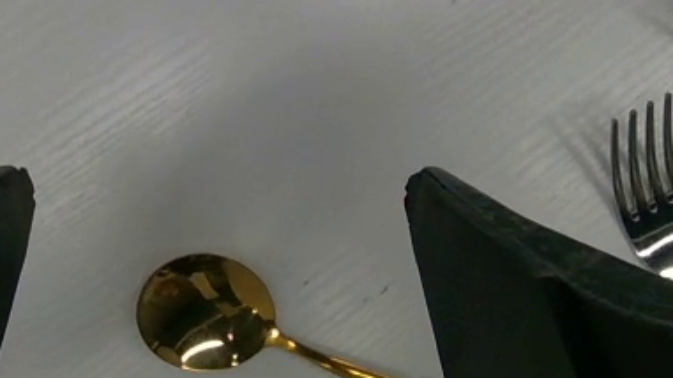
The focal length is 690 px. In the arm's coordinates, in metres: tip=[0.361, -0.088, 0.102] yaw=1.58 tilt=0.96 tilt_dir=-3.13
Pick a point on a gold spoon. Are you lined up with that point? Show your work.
Gold spoon: pixel (205, 309)
Spot straight below the gripper: (229, 169)
Gap right in the image ≈ -0.006 m
Gap up in the image ≈ -0.042 m
Image right, in the arm's axes = (cos(yaw), sin(yaw)) = (cos(1.58), sin(1.58)) = (-0.009, 1.000)
Image up, in the arm's axes = (-sin(yaw), cos(yaw)) = (-1.000, -0.009)
Move = gap right * image right + gap up * image up = -0.006 * (-0.009, 1.000) + (-0.042) * (-1.000, -0.009) = (0.042, -0.006) m
Target = tip + move = (0.361, -0.088) + (0.042, -0.006) = (0.403, -0.094) m
Distance to move = sqrt(0.042^2 + (-0.006)^2) = 0.042 m
Lined up (within 0.02 m)? 0.042 >= 0.02, so no
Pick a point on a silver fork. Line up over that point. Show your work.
Silver fork: pixel (659, 226)
Spot straight below the gripper: (229, 169)
Gap right in the image ≈ 0.148 m
Gap up in the image ≈ -0.020 m
Image right, in the arm's axes = (cos(yaw), sin(yaw)) = (cos(1.58), sin(1.58)) = (-0.009, 1.000)
Image up, in the arm's axes = (-sin(yaw), cos(yaw)) = (-1.000, -0.009)
Move = gap right * image right + gap up * image up = 0.148 * (-0.009, 1.000) + (-0.020) * (-1.000, -0.009) = (0.019, 0.148) m
Target = tip + move = (0.361, -0.088) + (0.019, 0.148) = (0.380, 0.060) m
Distance to move = sqrt(0.019^2 + 0.148^2) = 0.149 m
Lined up to begin with (within 0.02 m)? 0.149 >= 0.02, so no
